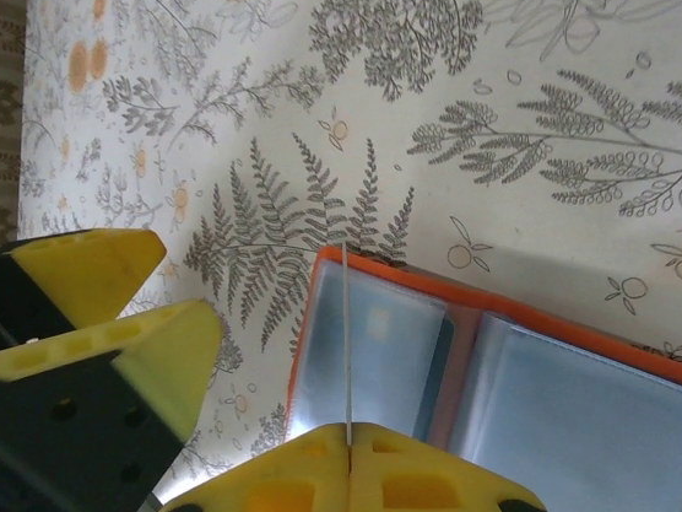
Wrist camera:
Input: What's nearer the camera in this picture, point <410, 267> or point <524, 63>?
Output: point <524, 63>
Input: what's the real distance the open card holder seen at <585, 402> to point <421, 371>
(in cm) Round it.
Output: 5cm
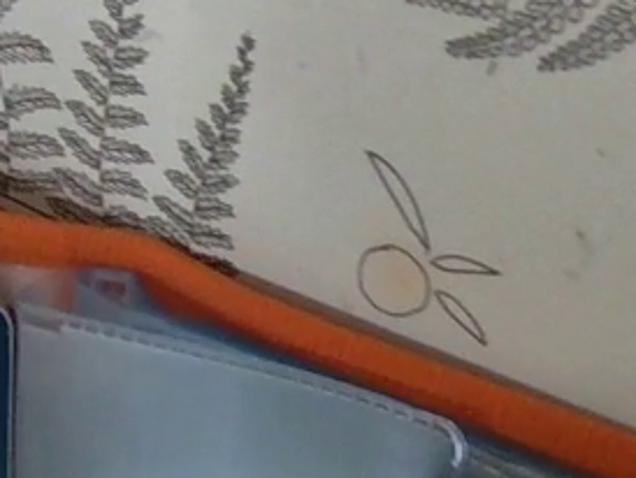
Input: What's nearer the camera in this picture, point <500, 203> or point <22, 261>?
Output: point <500, 203>
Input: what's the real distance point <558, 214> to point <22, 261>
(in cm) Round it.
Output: 7cm
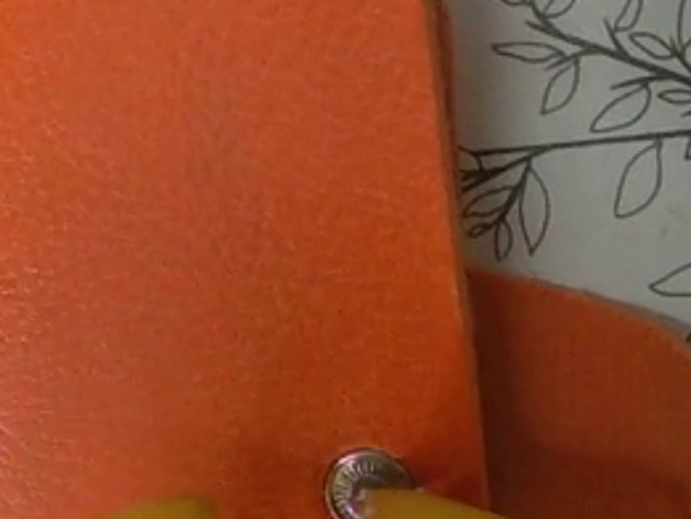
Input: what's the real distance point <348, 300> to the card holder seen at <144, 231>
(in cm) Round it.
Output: 2cm
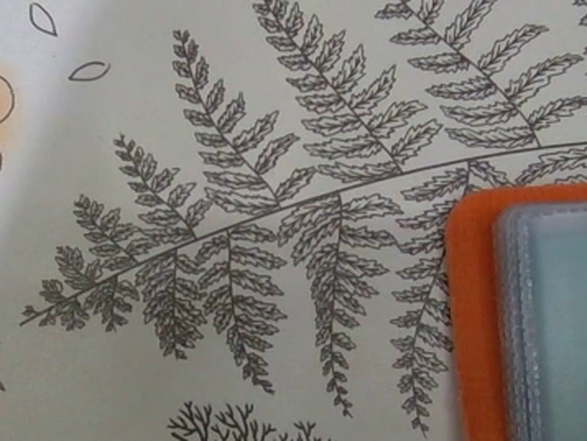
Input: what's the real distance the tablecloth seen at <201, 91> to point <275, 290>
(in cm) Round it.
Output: 4cm
